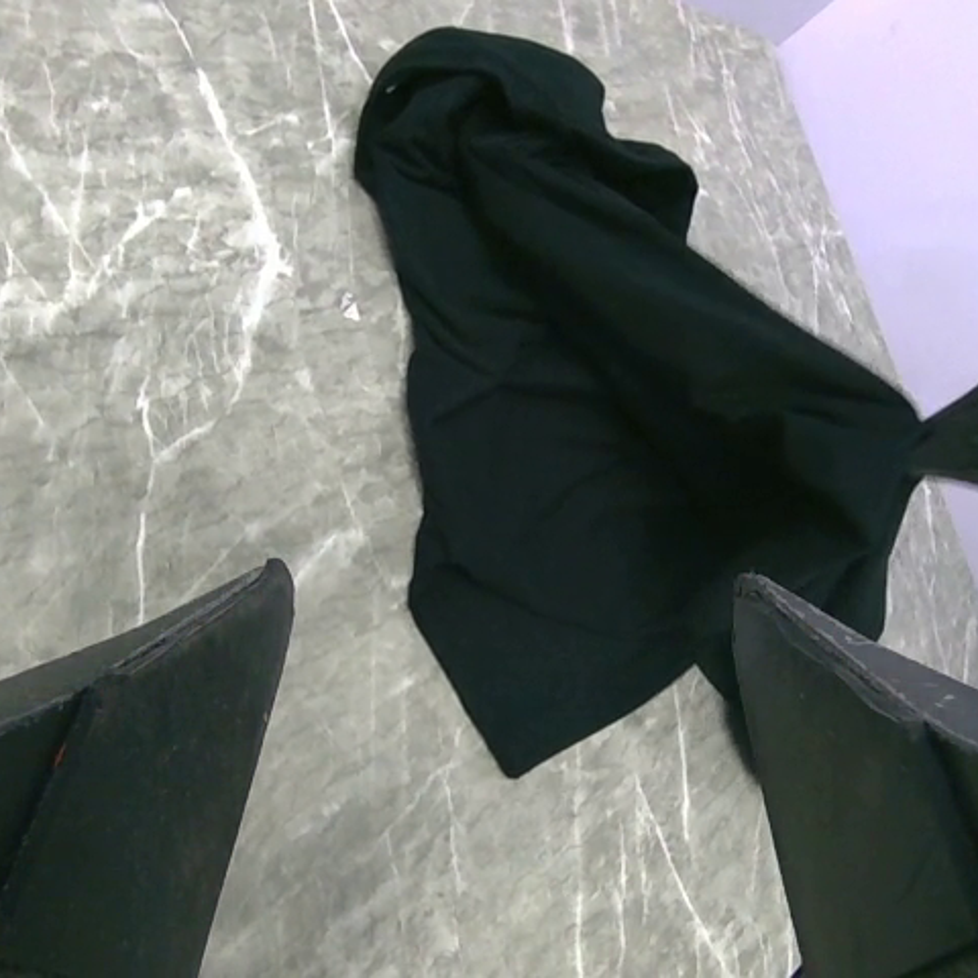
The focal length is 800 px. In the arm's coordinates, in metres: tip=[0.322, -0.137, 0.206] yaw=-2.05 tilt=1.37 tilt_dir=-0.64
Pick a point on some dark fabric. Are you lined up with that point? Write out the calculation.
Dark fabric: pixel (632, 437)
Going straight down, the gripper lands at: (188, 711)
Error right in the image ≈ 0.210 m
Error up in the image ≈ 0.178 m
Image right, in the arm's axes = (cos(yaw), sin(yaw)) = (cos(-2.05), sin(-2.05)) = (-0.461, -0.887)
Image up, in the arm's axes = (-sin(yaw), cos(yaw)) = (0.887, -0.461)
Move = error right × image right + error up × image up = 0.210 × (-0.461, -0.887) + 0.178 × (0.887, -0.461) = (0.061, -0.268) m
Goal = tip + move = (0.322, -0.137) + (0.061, -0.268) = (0.383, -0.405) m
Distance to move = √(0.061² + (-0.268)²) = 0.275 m
Lined up (within 0.02 m)? 0.275 ≥ 0.02, so no
